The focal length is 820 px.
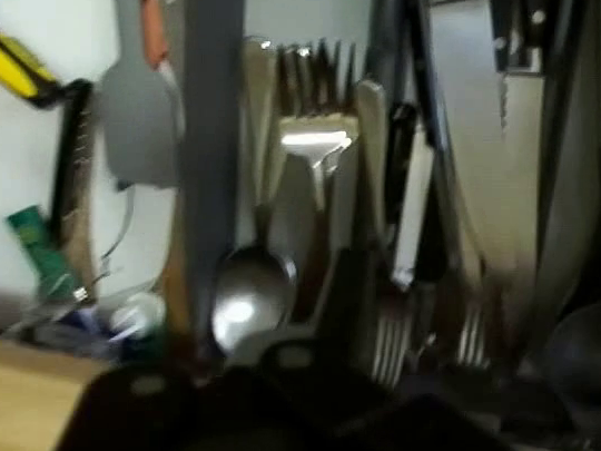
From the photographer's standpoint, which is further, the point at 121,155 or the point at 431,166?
the point at 121,155

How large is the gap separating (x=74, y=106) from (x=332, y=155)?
0.189m

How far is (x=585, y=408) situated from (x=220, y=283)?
266 mm

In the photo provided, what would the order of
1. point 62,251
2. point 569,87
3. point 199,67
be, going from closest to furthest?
point 569,87, point 199,67, point 62,251

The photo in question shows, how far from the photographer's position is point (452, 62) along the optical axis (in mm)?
496

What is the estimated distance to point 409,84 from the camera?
52.4 cm

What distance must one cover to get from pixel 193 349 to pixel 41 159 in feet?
0.579

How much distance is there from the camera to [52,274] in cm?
65.1

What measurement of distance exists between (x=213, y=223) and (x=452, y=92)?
19.5 centimetres

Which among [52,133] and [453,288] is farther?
[52,133]

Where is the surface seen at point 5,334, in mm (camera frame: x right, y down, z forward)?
(-220, 82, 670)

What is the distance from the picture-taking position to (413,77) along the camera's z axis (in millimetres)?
521

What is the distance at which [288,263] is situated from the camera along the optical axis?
1.949ft

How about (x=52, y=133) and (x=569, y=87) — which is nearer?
(x=569, y=87)

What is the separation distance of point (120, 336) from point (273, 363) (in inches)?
20.75

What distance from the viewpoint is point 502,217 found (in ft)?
1.723

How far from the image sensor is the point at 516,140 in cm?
50.6

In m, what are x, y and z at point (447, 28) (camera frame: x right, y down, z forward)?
(0.090, -0.121, 0.489)

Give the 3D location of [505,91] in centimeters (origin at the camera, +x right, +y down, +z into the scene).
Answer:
(12.9, -8.4, 49.8)

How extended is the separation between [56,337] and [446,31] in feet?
1.191

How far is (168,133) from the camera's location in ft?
1.924

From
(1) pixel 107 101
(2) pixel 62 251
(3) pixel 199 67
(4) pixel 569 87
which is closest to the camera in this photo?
(4) pixel 569 87

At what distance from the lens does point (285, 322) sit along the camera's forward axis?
59.9cm
